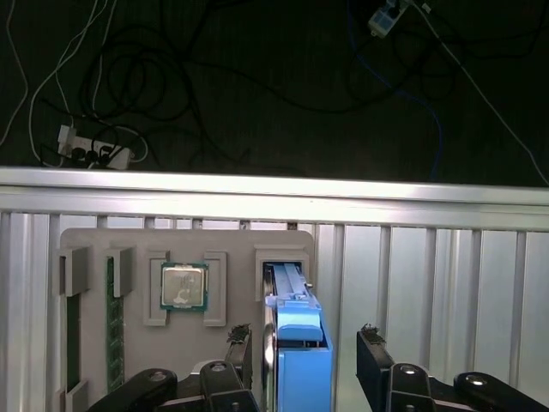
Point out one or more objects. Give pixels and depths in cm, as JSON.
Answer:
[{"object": "disk", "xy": [300, 365], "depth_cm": 12.6}, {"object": "grey tray", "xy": [232, 245], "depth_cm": 27.4}, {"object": "processor chip", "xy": [184, 286], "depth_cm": 26.2}, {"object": "table", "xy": [429, 284], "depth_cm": 28.7}]

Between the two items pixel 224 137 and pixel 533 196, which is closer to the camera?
pixel 533 196

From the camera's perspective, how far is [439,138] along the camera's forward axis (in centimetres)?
110.9

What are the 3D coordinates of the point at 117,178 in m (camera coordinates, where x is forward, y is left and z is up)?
(0.278, 0.129, 0.026)

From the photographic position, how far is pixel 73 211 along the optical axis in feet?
0.911

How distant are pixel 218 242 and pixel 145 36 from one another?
1052 mm

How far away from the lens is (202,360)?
0.905ft

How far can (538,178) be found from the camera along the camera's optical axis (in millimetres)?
1129

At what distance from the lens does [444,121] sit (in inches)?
43.56

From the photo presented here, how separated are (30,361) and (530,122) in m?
1.413

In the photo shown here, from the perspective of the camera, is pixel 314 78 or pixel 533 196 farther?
pixel 314 78

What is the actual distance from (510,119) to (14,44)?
1637mm

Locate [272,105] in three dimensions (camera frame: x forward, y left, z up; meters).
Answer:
(1.086, 0.006, 0.336)

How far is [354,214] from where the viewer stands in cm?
28.4

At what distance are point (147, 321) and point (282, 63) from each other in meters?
0.997

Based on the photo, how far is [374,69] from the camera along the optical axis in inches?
42.98

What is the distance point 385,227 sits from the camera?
11.26 inches

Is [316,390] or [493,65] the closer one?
[316,390]
